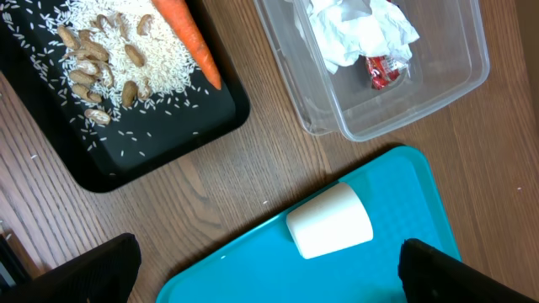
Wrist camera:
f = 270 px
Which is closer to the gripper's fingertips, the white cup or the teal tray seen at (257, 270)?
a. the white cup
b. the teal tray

a

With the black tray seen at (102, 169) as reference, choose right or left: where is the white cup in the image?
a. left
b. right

b

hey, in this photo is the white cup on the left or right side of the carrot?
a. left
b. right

b

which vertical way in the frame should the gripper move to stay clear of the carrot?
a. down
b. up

a

